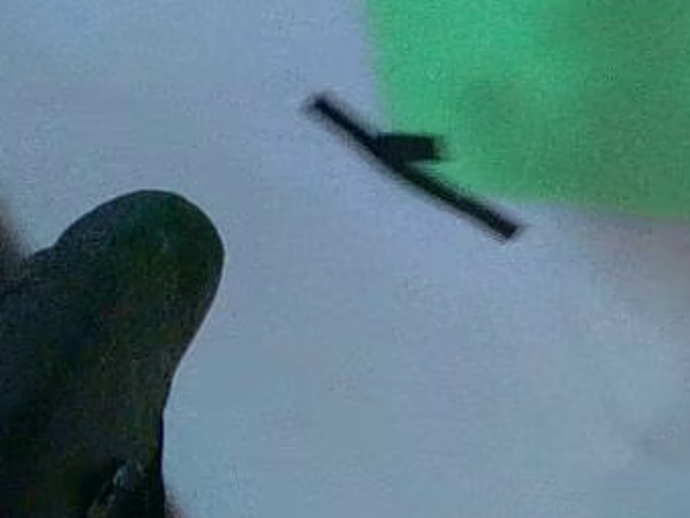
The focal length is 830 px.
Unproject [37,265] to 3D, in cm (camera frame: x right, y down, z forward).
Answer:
(-3.0, 0.0, 8.4)

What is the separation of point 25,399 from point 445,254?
15.22 inches

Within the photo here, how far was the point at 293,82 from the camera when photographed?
0.397 metres

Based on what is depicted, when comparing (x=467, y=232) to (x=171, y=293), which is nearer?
(x=171, y=293)

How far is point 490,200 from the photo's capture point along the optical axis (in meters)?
0.404

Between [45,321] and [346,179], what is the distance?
0.362m

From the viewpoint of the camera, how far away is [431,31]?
34.7 cm

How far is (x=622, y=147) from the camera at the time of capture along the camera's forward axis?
1.155 feet

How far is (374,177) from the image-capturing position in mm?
421

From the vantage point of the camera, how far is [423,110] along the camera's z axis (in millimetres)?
379

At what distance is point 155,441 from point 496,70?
0.957 ft

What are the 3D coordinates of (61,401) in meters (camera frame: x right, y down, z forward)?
(-0.022, 0.011, 0.068)

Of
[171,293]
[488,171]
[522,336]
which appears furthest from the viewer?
[522,336]

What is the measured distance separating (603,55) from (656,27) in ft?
0.080

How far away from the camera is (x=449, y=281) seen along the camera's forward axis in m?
0.458

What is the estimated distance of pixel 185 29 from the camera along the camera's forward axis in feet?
1.312

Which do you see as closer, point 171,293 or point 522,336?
point 171,293

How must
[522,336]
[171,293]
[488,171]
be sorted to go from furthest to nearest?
[522,336], [488,171], [171,293]

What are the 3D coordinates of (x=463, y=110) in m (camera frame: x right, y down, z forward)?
(0.054, -0.068, 0.370)

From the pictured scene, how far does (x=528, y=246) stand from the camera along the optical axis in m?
0.417

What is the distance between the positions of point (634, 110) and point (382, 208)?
14.5cm

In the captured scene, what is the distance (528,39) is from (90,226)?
27.8 centimetres

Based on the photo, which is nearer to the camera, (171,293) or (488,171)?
(171,293)
